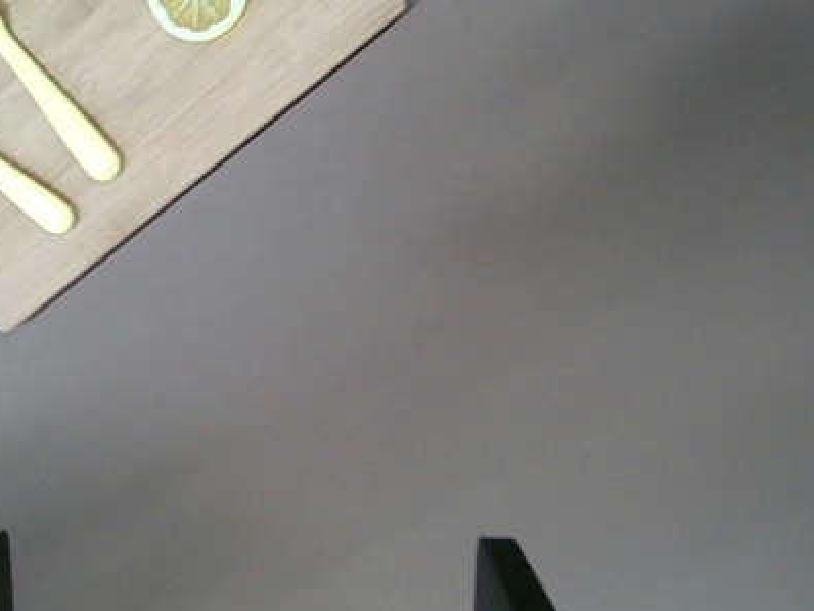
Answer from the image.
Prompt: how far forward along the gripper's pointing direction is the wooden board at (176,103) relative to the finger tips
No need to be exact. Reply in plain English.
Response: Along the gripper's pointing direction, the wooden board at (176,103) lies ahead of the fingertips by 32 centimetres.

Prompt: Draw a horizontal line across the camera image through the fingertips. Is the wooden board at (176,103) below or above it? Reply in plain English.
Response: In the camera image, the wooden board at (176,103) is above the fingertips.

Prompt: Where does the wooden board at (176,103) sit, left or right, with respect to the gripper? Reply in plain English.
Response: Relative to my fingers, the wooden board at (176,103) is on my left.

